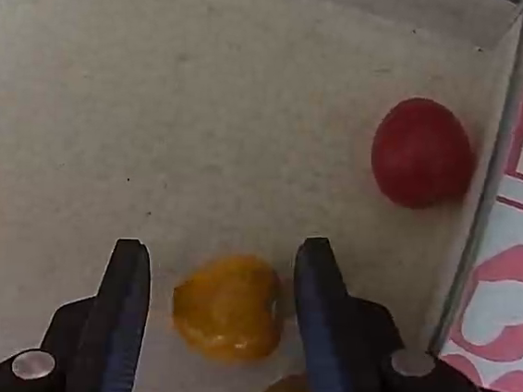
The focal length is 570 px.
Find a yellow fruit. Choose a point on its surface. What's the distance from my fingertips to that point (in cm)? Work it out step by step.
Where the fingertips would meet: pixel (222, 271), depth ≈ 12.9 cm
Yellow fruit: pixel (229, 309), depth ≈ 11.0 cm
Forward = object depth - fingertip depth = 11.0 - 12.9 = -1.9 cm
Right of the fingertips ≈ 0.1 cm
Down from the fingertips ≈ 0.3 cm
Total distance = sqrt(forward^2 + right^2 + down^2) = sqrt((-1.9)^2 + 0.1^2 + 0.3^2) = 1.9 cm
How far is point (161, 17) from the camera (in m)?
0.151
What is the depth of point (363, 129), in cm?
13.2
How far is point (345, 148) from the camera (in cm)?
13.2
